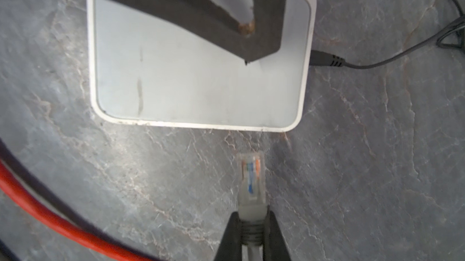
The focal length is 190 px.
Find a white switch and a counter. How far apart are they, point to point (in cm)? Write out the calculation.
White switch: at (195, 83), depth ≈ 9.4 cm
Counter: at (388, 156), depth ≈ 15.1 cm
Offset across the image ≈ 14.3 cm
Depth offset = 15.1 - 9.4 = 5.7 cm
Distance = √(offset across the image² + depth offset²) = √(14.3² + 5.7²) = 15.4 cm
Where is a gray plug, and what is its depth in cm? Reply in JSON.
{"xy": [250, 177], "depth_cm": 8.3}
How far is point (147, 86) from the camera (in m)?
0.091
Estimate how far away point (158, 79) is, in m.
0.092
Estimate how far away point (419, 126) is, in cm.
15.2
